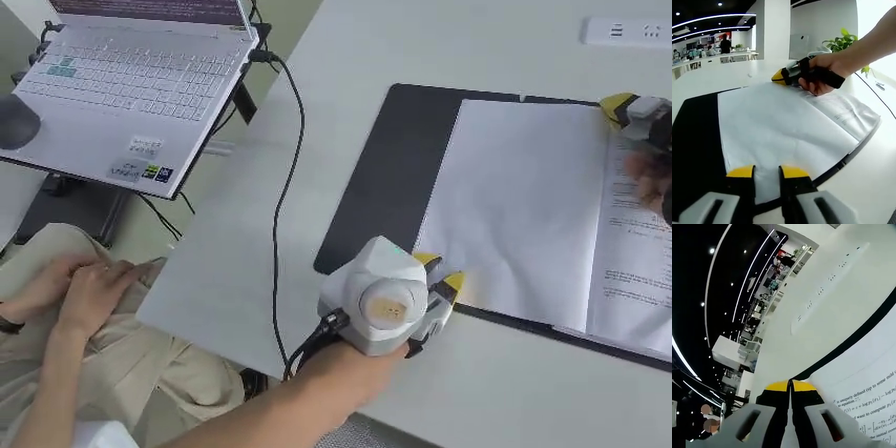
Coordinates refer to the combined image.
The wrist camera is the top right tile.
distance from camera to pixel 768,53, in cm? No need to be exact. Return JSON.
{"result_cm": 258}
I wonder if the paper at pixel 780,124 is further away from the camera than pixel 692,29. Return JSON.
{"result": false}
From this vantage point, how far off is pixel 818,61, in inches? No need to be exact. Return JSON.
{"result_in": 10}
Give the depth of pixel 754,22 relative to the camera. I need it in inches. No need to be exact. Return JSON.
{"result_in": 189}
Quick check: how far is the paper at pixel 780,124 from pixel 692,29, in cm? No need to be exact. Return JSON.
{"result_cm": 698}
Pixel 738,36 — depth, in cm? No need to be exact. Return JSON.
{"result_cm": 515}
